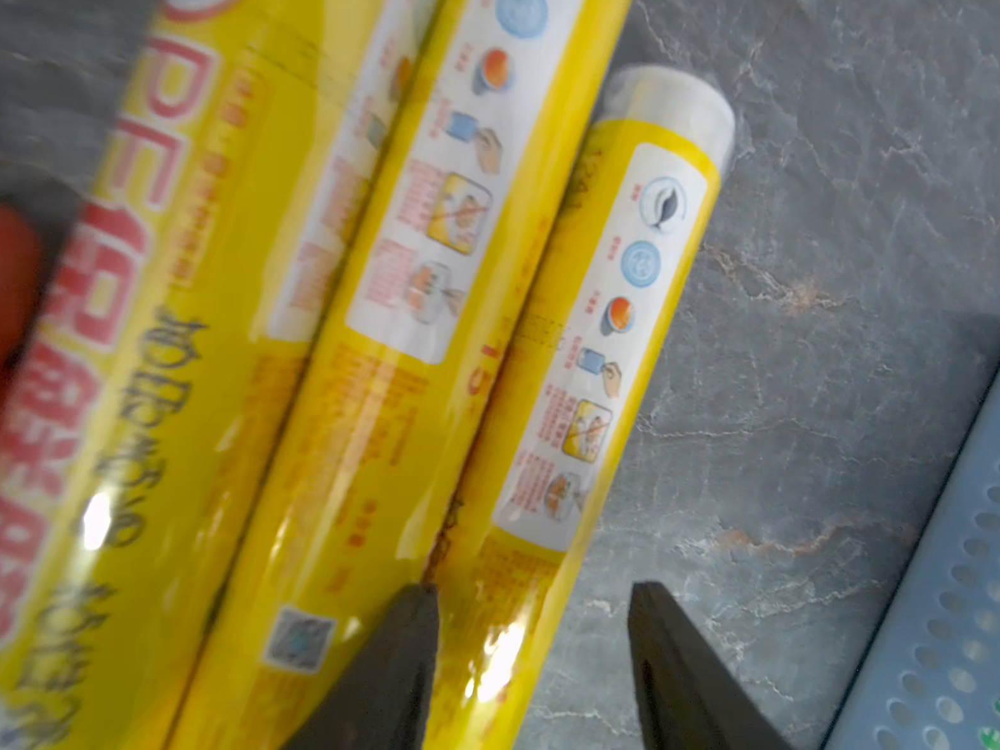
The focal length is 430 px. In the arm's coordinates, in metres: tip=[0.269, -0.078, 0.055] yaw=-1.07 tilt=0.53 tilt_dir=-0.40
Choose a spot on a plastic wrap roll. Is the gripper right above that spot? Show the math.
Plastic wrap roll: at (116, 489)
Going straight down, the gripper lands at: (520, 600)
Offset right in the picture ≈ -0.068 m
Offset up in the picture ≈ 0.036 m
Picture right, in the arm's axes = (cos(yaw), sin(yaw)) = (cos(-1.07), sin(-1.07)) = (0.480, -0.877)
Picture up, in the arm's axes = (-sin(yaw), cos(yaw)) = (0.877, 0.480)
Move = offset right × picture right + offset up × picture up = -0.068 × (0.480, -0.877) + 0.036 × (0.877, 0.480) = (-0.001, 0.077) m
Target = tip + move = (0.269, -0.078) + (-0.001, 0.077) = (0.268, -0.001) m
Distance to move = √((-0.001)² + 0.077²) = 0.077 m
Lined up (within 0.02 m)? 0.077 ≥ 0.02, so no
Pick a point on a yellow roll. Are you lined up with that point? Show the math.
Yellow roll: at (463, 206)
Going straight down, the gripper lands at: (520, 600)
Offset right in the picture ≈ -0.011 m
Offset up in the picture ≈ 0.080 m
Picture right, in the arm's axes = (cos(yaw), sin(yaw)) = (cos(-1.07), sin(-1.07)) = (0.480, -0.877)
Picture up, in the arm's axes = (-sin(yaw), cos(yaw)) = (0.877, 0.480)
Move = offset right × picture right + offset up × picture up = -0.011 × (0.480, -0.877) + 0.080 × (0.877, 0.480) = (0.065, 0.048) m
Target = tip + move = (0.269, -0.078) + (0.065, 0.048) = (0.334, -0.030) m
Distance to move = √(0.065² + 0.048²) = 0.081 m
Lined up (within 0.02 m)? 0.081 ≥ 0.02, so no
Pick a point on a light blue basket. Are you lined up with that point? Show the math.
Light blue basket: at (996, 664)
Going straight down, the gripper lands at: (520, 600)
Offset right in the picture ≈ 0.236 m
Offset up in the picture ≈ -0.095 m
Picture right, in the arm's axes = (cos(yaw), sin(yaw)) = (cos(-1.07), sin(-1.07)) = (0.480, -0.877)
Picture up, in the arm's axes = (-sin(yaw), cos(yaw)) = (0.877, 0.480)
Move = offset right × picture right + offset up × picture up = 0.236 × (0.480, -0.877) + (-0.095) × (0.877, 0.480) = (0.030, -0.253) m
Target = tip + move = (0.269, -0.078) + (0.030, -0.253) = (0.299, -0.331) m
Distance to move = √(0.030² + (-0.253)²) = 0.255 m
Lined up (within 0.02 m)? 0.255 ≥ 0.02, so no
